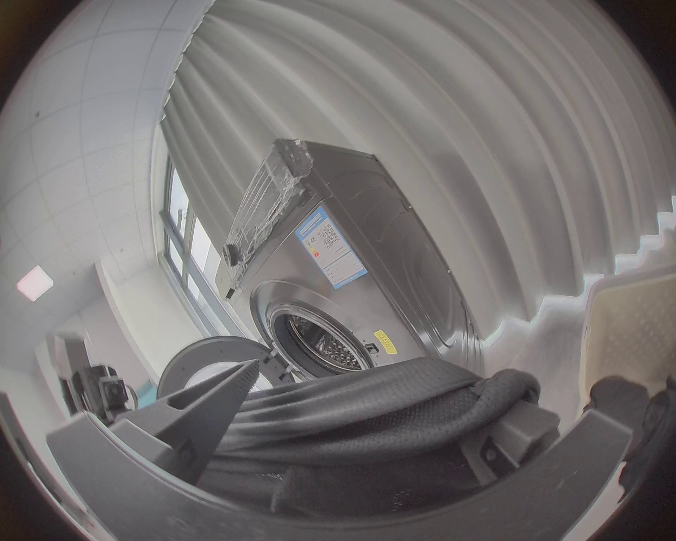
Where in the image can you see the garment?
[365,422]

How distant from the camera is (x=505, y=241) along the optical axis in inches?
17.32

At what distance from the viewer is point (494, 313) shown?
0.578 metres

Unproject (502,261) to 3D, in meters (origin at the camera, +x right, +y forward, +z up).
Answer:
(0.556, 0.493, 0.029)

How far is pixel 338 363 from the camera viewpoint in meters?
0.576

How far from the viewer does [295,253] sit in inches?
11.70

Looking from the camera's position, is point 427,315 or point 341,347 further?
point 341,347

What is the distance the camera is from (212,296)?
2.408 m

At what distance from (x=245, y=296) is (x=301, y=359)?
10.83 inches

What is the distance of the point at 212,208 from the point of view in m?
1.055

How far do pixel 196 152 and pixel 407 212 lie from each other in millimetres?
1422

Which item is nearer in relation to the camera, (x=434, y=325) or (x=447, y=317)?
(x=434, y=325)

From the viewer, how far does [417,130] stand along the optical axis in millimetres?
458

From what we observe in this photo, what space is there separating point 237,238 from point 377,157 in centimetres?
47.1

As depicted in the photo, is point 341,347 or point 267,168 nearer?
point 267,168

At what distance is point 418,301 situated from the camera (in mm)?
297

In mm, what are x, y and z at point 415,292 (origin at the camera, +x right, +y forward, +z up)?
(134, 302, -39)

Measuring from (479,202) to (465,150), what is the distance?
0.160 meters
